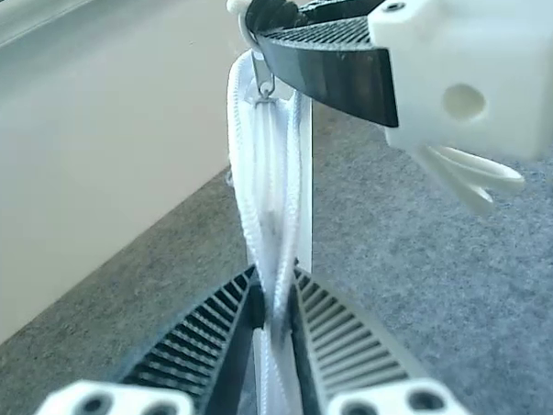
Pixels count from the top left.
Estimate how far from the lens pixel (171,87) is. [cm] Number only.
49.4
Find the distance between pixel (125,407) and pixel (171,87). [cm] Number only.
47.0
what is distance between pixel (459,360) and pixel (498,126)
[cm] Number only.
21.2
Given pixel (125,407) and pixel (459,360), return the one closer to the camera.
pixel (125,407)
